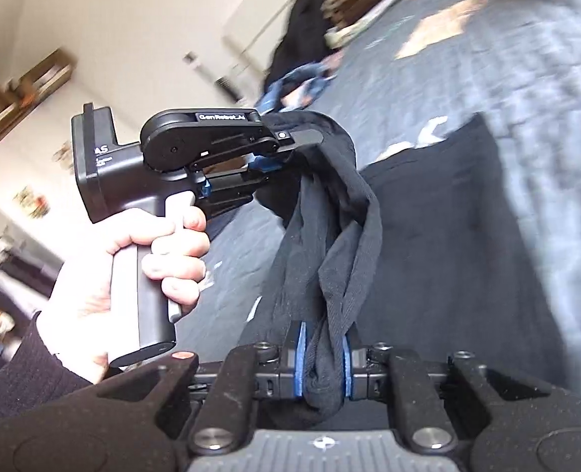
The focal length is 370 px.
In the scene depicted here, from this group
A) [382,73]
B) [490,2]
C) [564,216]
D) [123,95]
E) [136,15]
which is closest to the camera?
[564,216]

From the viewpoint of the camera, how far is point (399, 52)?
76.6cm

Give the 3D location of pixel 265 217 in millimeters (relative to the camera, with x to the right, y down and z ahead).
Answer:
(-49, -36, 729)

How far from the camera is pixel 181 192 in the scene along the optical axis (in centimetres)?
24.6

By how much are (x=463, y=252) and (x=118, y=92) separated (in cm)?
267.0

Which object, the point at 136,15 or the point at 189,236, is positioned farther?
the point at 136,15

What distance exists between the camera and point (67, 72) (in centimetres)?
223.8

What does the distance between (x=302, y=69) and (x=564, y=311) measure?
1219mm

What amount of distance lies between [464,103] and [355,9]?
1.01 metres

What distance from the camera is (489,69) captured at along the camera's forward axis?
439 millimetres

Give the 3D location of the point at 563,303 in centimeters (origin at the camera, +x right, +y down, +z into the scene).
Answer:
(16.9, 4.2, 18.5)

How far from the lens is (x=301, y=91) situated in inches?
42.91

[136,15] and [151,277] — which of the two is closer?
[151,277]

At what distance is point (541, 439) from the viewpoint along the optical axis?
49 mm

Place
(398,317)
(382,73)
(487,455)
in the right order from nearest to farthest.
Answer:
(487,455), (398,317), (382,73)

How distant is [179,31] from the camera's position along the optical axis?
1.91 metres

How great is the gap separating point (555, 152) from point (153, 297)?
34.2 centimetres

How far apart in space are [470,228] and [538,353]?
0.14m

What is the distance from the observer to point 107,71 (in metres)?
2.21

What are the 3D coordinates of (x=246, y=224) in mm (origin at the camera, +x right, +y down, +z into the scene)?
(-94, -25, 794)

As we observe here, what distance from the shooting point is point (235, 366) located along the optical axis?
8.9 centimetres

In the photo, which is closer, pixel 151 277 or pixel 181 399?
pixel 181 399

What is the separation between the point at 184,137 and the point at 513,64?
43.6 cm
